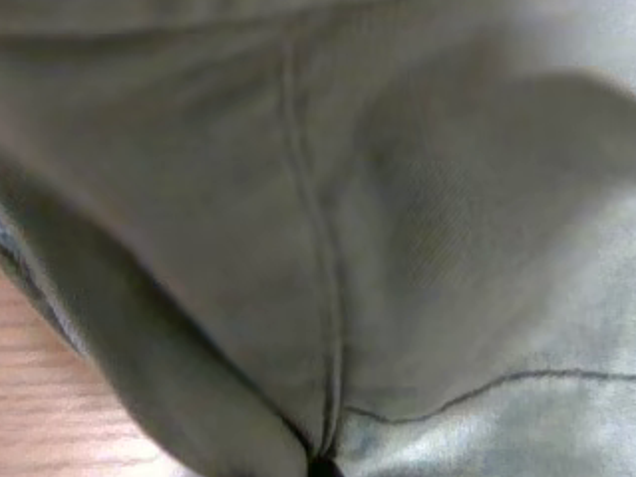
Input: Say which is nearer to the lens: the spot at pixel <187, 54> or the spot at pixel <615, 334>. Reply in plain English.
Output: The spot at pixel <187, 54>, by the look of it.
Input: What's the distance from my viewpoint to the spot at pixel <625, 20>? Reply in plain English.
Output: Close to 12.4 centimetres.
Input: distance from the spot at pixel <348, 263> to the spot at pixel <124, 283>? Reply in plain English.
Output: About 4.2 centimetres.
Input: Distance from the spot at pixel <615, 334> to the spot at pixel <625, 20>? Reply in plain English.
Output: They're about 6.1 centimetres apart.
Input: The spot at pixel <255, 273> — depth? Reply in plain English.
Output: Depth: 12.1 centimetres.
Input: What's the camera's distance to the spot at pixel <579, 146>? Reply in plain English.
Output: 12.9 centimetres from the camera.
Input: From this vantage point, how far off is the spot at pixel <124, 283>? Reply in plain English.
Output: It's 11.8 centimetres away.
